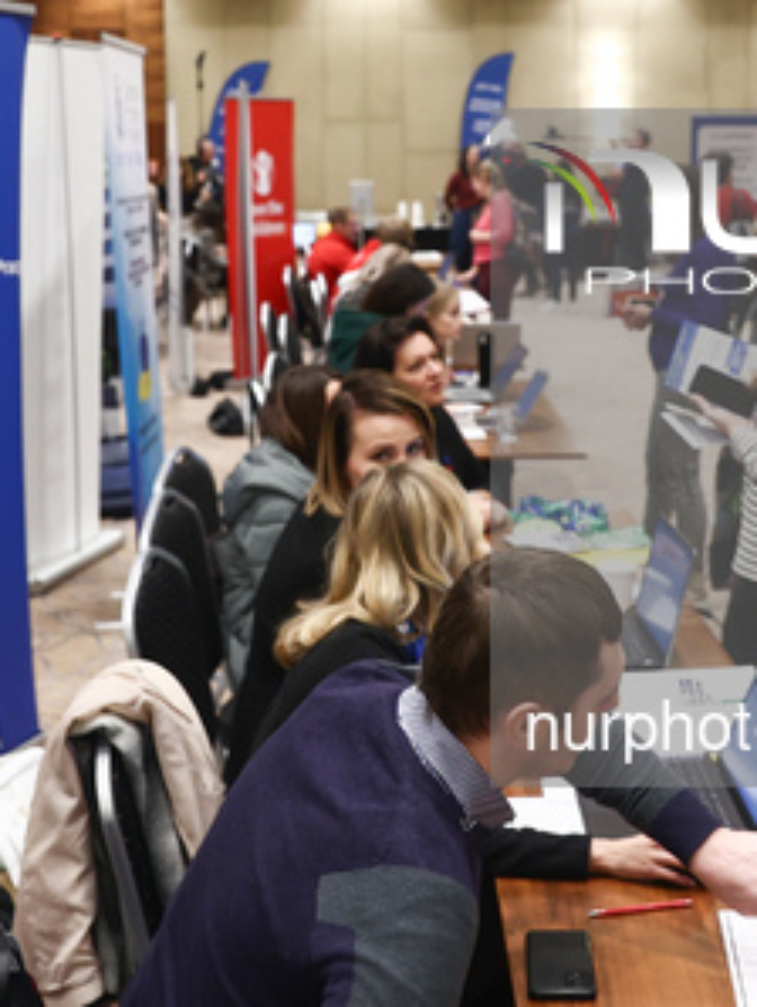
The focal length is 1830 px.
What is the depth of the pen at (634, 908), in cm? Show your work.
Edges: (588, 914), (693, 902)
True size across the view ≈ 13.6 cm
Size in pixels = √((693 - 588)² + (914 - 902)²) = 106 px
Distance from the camera = focal length × true size / size in pixels = 1830 × 13.6 / 106 = 234.8 cm
